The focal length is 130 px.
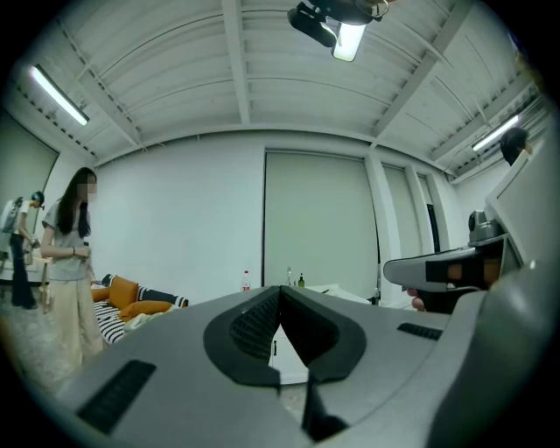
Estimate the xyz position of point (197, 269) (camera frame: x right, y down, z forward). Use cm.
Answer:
(-89.6, 50.3, 126.8)

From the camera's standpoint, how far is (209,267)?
1283 millimetres

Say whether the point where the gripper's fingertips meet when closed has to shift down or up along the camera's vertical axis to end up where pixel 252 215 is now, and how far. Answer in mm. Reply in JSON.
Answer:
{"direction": "up", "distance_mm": 136}

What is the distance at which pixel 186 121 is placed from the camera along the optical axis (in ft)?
4.723

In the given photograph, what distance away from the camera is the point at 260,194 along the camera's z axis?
1.498 m

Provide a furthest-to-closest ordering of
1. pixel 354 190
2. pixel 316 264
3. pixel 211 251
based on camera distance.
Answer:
pixel 354 190, pixel 316 264, pixel 211 251

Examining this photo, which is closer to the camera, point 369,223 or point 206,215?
point 206,215

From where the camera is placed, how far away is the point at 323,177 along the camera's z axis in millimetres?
1818

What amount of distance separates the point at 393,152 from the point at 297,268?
2.753 metres

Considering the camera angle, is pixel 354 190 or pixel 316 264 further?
pixel 354 190

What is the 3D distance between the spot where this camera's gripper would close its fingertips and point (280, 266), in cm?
145.0

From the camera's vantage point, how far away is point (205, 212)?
1415 millimetres

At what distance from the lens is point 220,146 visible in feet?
5.380

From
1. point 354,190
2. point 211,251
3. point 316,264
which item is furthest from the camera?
point 354,190

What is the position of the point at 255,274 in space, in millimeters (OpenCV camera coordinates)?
(-239, 526, 1292)

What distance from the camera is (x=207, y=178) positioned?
1517 millimetres

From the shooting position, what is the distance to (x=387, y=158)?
6.119ft

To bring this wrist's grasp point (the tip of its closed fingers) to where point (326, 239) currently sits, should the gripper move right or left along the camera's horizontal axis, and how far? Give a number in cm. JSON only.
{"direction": "right", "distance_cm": 59.3}

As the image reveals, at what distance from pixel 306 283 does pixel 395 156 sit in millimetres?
2769

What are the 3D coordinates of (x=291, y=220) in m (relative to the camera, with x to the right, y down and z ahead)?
(0.155, -0.039, 1.631)

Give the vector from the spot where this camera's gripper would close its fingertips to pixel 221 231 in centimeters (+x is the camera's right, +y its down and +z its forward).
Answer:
(-63.6, 3.7, 126.6)

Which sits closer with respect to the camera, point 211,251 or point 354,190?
point 211,251

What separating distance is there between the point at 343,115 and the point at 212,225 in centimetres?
235.1

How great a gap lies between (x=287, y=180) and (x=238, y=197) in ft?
2.317

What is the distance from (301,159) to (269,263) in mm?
1544

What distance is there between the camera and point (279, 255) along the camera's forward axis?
4.978 ft

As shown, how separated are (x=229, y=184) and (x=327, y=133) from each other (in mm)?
1702
